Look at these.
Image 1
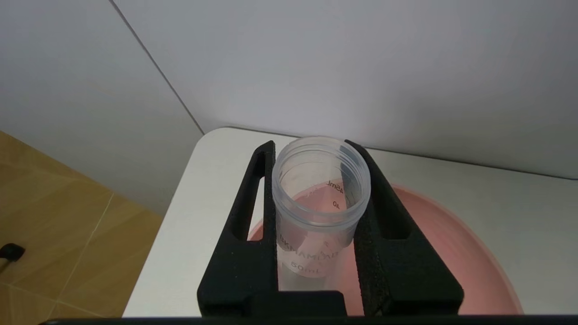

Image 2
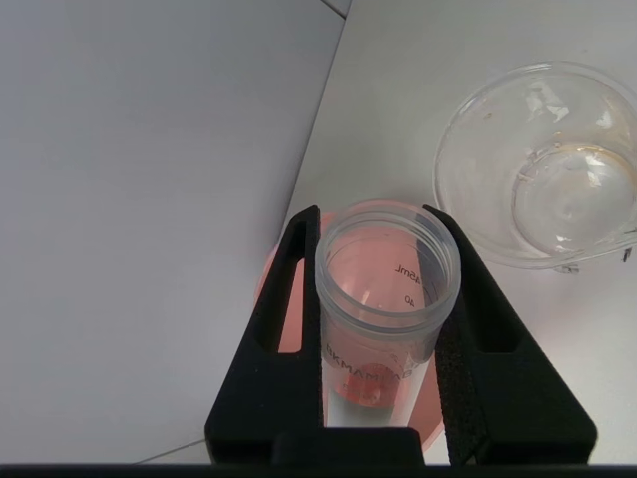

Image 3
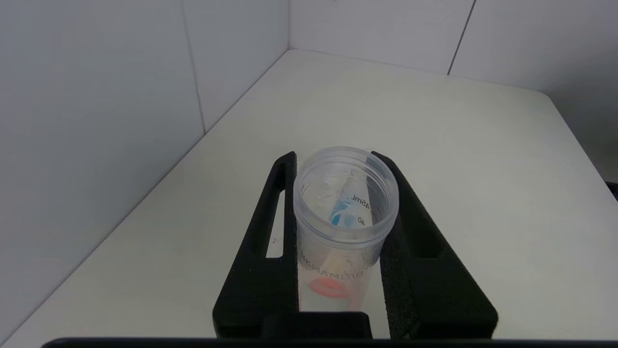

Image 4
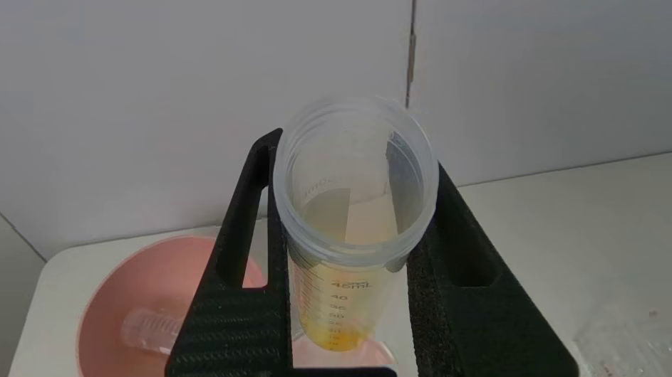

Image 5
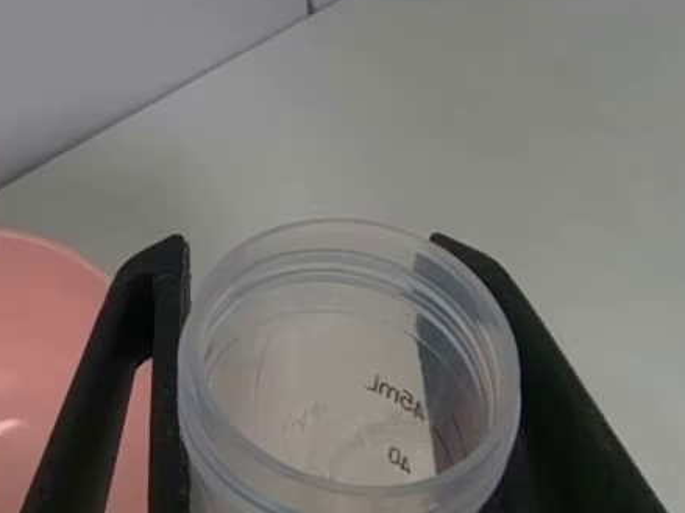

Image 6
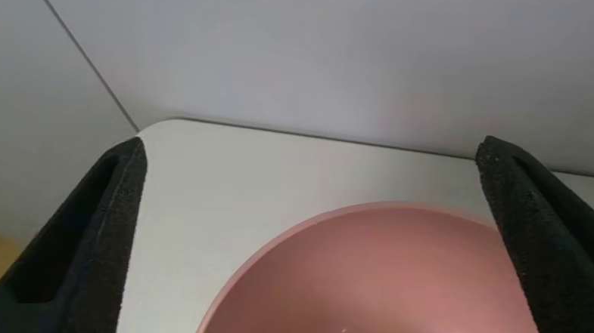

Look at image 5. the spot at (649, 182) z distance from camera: 40 centimetres.
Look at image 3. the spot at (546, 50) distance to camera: 63 centimetres.
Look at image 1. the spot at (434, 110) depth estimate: 20 centimetres.
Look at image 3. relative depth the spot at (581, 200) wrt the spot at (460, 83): -26 centimetres.
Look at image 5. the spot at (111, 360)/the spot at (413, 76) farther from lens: The spot at (413, 76).
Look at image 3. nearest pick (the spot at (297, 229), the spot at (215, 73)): The spot at (297, 229).
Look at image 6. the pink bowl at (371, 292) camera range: 22 centimetres.
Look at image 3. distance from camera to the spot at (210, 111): 49 centimetres.
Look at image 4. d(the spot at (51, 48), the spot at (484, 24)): 32 centimetres.
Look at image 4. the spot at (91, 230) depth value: 47 centimetres.
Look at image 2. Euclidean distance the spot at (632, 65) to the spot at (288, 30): 23 centimetres.
